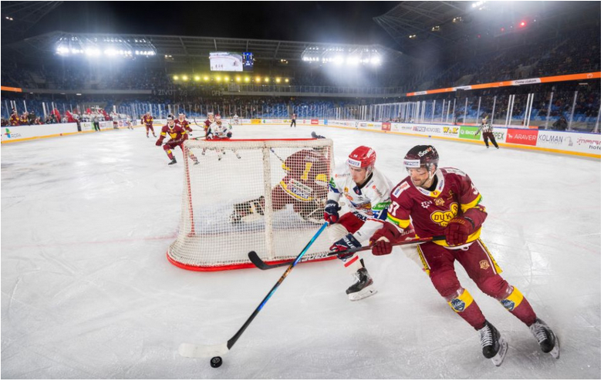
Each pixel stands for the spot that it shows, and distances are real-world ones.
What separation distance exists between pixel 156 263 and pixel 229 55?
32904mm

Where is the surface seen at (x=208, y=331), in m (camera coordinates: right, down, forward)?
(-0.65, 0.99, 2.16)

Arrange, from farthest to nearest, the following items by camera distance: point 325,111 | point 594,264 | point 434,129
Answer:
1. point 325,111
2. point 434,129
3. point 594,264

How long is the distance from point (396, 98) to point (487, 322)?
114ft

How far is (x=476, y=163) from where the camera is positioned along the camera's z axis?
29.3 ft

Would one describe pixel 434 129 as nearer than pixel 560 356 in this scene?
No

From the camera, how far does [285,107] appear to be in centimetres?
3606

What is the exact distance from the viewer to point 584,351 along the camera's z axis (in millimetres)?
1986

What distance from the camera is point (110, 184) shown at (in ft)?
20.8

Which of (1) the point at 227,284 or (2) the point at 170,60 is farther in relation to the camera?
(2) the point at 170,60

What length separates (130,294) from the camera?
2.59 meters

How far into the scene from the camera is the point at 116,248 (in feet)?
11.2

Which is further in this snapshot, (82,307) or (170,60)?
(170,60)

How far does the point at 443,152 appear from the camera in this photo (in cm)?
1120

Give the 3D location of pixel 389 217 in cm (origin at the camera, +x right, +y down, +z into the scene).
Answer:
(62, 19, 218)

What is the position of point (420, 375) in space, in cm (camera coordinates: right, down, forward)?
(69, 108, 181)

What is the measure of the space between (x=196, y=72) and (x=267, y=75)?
8524 millimetres

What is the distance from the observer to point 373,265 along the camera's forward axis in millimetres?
3102

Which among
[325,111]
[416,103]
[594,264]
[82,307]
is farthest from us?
[325,111]

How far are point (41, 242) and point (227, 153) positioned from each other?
13.8 feet

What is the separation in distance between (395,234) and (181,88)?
37704mm

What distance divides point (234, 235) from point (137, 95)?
37.5 metres

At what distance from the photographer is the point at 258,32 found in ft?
96.3
